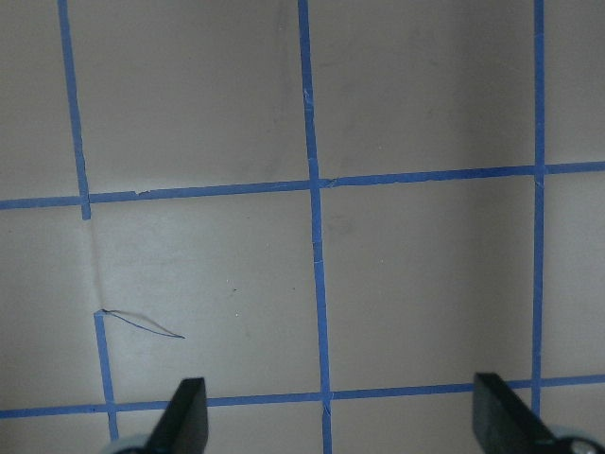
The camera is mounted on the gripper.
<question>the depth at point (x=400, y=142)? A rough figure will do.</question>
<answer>46 centimetres.</answer>
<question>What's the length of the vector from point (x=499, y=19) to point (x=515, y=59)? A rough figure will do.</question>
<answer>4 centimetres.</answer>
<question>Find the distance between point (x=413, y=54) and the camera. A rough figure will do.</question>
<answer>45 centimetres.</answer>
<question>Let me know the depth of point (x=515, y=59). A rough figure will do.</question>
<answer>45 centimetres.</answer>
